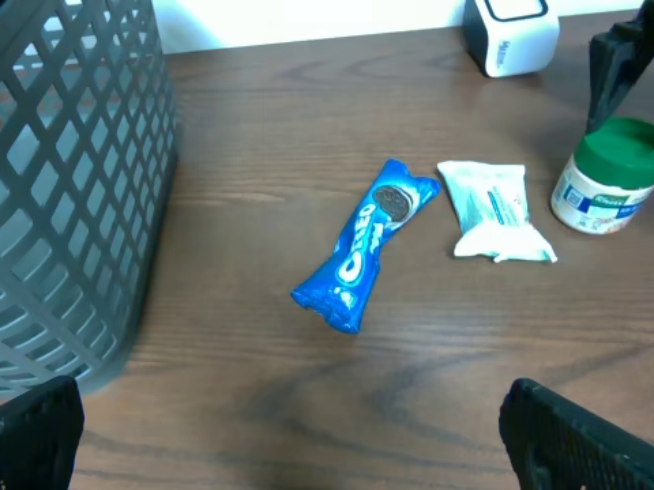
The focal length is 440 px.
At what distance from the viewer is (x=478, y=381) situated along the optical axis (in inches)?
13.46

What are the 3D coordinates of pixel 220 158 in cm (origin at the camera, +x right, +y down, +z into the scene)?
(-12.7, -10.2, 51.3)

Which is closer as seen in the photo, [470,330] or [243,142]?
[470,330]

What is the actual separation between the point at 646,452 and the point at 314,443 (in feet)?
0.914

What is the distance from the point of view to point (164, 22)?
2.138ft

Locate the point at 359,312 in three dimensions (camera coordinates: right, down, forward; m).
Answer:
(0.025, 0.055, 0.362)

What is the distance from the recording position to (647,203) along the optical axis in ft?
1.458

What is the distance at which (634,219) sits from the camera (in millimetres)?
433

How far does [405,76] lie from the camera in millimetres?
601

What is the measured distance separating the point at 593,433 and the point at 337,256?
0.316 meters

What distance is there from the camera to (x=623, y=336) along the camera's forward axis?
0.362 metres

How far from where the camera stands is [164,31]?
0.664 m

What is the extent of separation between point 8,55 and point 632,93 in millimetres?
629

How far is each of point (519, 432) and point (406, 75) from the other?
0.576 meters

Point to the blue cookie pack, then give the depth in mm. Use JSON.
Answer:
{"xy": [367, 245], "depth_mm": 386}

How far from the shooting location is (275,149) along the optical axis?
51.9 cm

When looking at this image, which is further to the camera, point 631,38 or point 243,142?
point 243,142
